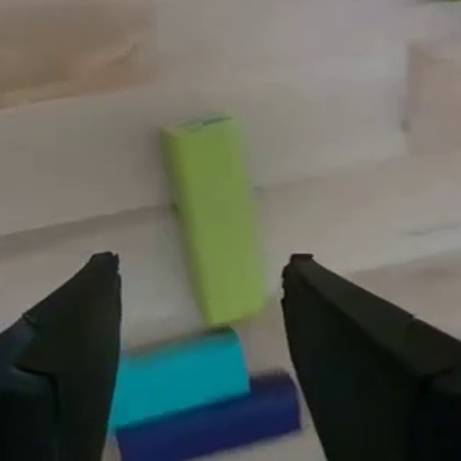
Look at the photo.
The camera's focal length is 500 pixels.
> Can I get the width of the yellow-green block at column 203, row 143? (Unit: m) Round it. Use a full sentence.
The estimated width of the yellow-green block at column 203, row 143 is 0.03 m.
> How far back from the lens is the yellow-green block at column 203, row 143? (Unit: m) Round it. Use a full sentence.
The distance between the lens and the yellow-green block at column 203, row 143 is 0.17 m.
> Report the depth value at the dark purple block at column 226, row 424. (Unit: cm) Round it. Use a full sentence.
The dark purple block at column 226, row 424 is at a depth of 20 cm.
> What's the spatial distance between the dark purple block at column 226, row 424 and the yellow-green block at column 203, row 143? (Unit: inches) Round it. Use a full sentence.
The estimated distance from the yellow-green block at column 203, row 143 to the dark purple block at column 226, row 424 is 5 in.
